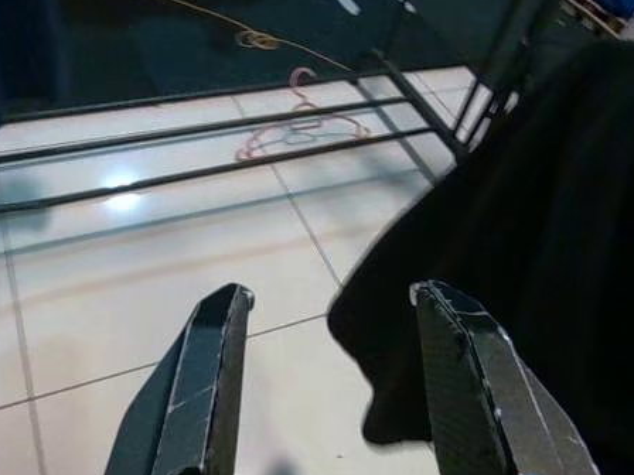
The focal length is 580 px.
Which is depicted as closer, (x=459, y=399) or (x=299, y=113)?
(x=459, y=399)

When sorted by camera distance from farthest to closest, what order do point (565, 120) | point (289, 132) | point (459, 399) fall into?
point (289, 132)
point (565, 120)
point (459, 399)

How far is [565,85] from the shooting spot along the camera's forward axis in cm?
32.0

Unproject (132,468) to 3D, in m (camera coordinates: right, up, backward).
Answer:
(-0.022, -0.028, -0.069)

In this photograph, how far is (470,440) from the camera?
0.082 meters

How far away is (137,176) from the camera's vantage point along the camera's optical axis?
43.25 inches

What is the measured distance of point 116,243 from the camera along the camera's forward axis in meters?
0.987

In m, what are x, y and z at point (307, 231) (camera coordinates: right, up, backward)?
(-0.019, 0.012, -1.101)

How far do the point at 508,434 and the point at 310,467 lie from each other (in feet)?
2.653

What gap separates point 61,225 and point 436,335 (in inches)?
39.41

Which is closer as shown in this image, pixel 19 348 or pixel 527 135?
pixel 527 135

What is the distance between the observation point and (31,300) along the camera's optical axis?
0.887 metres

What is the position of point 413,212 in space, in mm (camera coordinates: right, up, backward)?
(70, 18, -424)

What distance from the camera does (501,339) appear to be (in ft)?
0.295

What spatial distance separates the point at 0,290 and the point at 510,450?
0.968 m

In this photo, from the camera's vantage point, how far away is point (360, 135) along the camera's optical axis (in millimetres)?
1313

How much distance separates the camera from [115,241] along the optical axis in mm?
989

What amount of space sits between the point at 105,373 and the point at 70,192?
366 mm

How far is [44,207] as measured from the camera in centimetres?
98.5

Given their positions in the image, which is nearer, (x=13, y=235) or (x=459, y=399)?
(x=459, y=399)

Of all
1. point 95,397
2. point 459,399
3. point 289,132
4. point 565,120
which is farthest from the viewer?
point 289,132

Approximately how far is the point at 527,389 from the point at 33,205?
1.029m

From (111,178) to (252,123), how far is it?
33.0 centimetres
